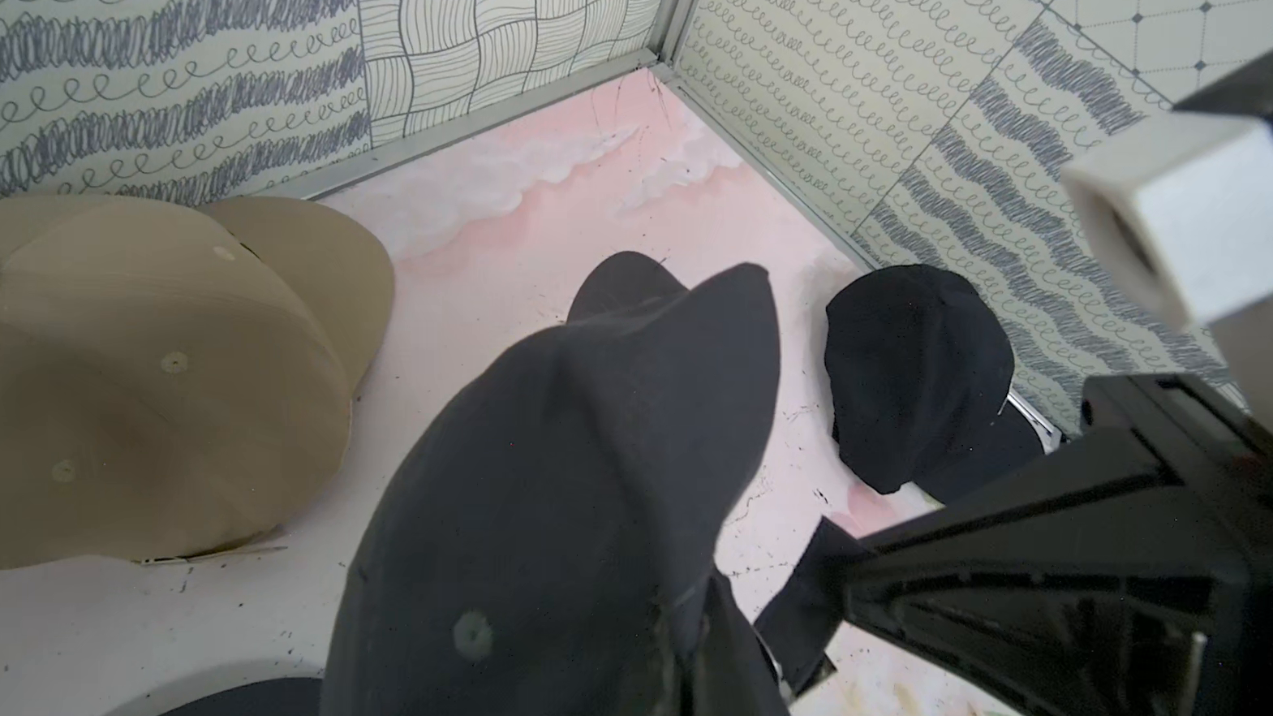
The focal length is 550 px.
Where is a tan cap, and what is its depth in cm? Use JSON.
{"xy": [129, 377], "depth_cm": 23.3}
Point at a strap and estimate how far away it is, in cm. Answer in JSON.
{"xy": [807, 587], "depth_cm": 14.4}
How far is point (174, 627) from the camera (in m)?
0.271
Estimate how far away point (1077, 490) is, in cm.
13.1
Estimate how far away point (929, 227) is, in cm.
63.8
